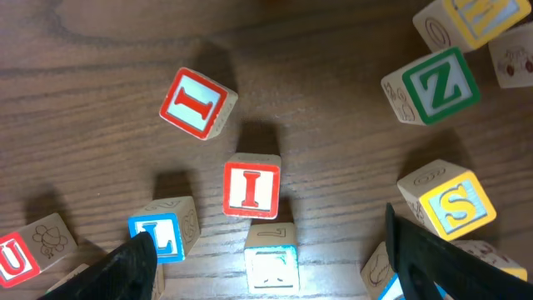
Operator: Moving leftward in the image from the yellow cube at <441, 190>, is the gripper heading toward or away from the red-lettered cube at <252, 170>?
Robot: toward
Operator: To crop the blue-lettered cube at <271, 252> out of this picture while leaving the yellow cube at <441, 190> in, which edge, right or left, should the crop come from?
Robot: left
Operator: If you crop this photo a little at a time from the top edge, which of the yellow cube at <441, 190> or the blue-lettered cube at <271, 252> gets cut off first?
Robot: the yellow cube
